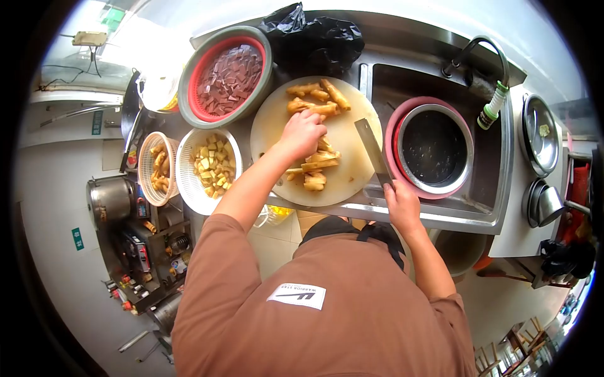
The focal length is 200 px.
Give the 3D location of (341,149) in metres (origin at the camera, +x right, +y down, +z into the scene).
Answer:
(0.090, -0.119, 0.506)

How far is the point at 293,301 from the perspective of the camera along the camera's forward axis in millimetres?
217

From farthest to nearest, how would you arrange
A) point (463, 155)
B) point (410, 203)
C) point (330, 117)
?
point (463, 155) > point (330, 117) > point (410, 203)

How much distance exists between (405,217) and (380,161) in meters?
0.14

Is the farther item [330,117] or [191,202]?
[191,202]

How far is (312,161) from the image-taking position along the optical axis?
1.616 feet

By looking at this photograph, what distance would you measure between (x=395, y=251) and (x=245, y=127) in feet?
1.91

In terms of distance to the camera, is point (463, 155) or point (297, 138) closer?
point (297, 138)

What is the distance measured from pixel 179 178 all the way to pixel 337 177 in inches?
20.17

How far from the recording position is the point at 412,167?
2.001ft

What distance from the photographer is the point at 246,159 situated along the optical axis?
572mm

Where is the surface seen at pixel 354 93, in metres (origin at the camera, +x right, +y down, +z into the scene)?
(0.127, -0.271, 0.468)

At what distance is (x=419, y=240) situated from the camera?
0.34 m

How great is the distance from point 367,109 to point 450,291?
49.5 centimetres

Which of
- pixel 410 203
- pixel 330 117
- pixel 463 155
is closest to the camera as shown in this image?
pixel 410 203

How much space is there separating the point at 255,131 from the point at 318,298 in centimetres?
47.1

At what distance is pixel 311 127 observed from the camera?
16.25 inches

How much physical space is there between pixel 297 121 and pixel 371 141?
17.2 centimetres

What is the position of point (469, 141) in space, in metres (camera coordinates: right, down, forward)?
(0.554, -0.179, 0.478)

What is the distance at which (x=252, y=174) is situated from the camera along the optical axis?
1.173ft

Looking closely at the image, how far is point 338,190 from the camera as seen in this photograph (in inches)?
20.56

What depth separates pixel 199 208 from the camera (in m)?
0.55
